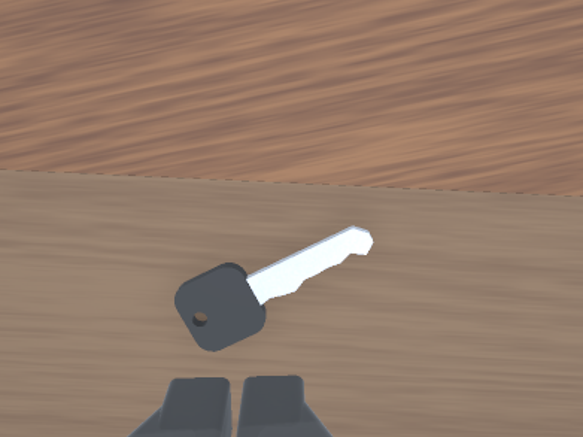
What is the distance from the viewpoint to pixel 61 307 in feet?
0.60

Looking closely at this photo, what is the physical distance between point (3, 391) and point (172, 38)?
106 mm

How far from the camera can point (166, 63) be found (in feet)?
0.54

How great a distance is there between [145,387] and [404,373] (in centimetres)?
6.9

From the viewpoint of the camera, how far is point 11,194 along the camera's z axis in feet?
0.57

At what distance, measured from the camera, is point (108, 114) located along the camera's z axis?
0.553 ft

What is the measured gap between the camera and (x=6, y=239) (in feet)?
0.58

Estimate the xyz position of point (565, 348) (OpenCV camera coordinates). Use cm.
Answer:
(7.2, 3.4, 17.9)

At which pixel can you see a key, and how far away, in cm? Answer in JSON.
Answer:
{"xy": [248, 296], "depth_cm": 17.5}

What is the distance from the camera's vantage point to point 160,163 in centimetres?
17.1

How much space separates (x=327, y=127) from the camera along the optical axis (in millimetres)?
167

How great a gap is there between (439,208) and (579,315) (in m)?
0.05

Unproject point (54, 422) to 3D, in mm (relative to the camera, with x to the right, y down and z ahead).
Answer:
(-65, 56, 192)

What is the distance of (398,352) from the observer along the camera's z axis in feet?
0.60
